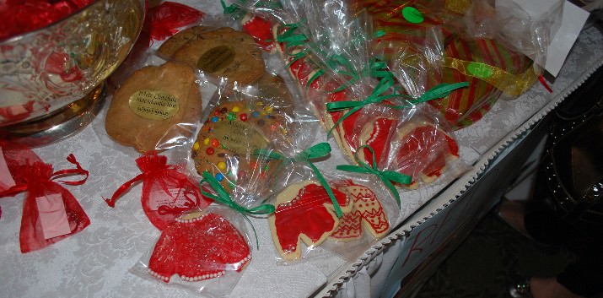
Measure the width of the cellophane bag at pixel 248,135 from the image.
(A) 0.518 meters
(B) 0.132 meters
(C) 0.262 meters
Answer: (B) 0.132 meters
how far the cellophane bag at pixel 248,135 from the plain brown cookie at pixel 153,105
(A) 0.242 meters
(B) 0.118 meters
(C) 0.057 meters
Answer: (B) 0.118 meters
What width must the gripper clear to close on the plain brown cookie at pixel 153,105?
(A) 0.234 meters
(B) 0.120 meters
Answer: (B) 0.120 meters
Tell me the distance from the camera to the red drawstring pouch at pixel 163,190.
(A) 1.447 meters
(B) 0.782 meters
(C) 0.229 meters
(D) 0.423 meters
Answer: (B) 0.782 meters
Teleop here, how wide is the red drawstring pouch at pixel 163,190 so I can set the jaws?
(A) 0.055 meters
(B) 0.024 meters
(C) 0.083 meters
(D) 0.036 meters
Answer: (C) 0.083 meters
